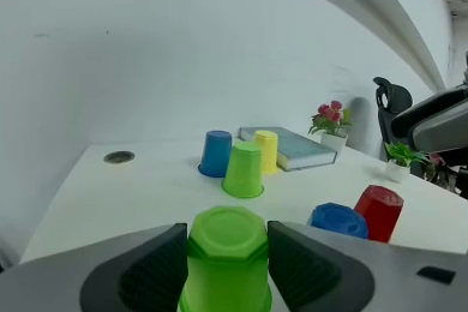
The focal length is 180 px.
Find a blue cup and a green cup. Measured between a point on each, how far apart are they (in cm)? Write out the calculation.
Blue cup: pixel (217, 150), depth ≈ 32.5 cm
Green cup: pixel (244, 171), depth ≈ 27.1 cm
Offset in the image plane ≈ 5.1 cm
Depth offset = 32.5 - 27.1 = 5.4 cm
Distance = √(offset in the image plane² + depth offset²) = √(5.1² + 5.4²) = 7.4 cm
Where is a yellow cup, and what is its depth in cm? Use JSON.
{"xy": [265, 139], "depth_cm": 35.5}
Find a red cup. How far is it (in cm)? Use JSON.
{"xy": [379, 205], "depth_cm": 14.8}
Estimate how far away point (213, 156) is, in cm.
32.8
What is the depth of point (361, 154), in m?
0.529
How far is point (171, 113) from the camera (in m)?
0.484
